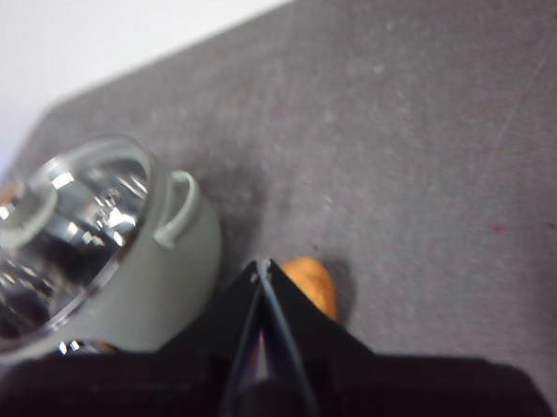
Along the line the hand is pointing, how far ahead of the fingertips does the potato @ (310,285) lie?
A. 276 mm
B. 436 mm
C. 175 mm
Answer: C. 175 mm
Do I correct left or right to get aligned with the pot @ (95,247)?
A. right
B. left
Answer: B. left
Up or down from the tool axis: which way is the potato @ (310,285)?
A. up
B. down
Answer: B. down
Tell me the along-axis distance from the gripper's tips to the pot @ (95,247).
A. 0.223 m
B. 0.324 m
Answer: B. 0.324 m
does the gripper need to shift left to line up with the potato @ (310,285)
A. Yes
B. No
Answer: B. No
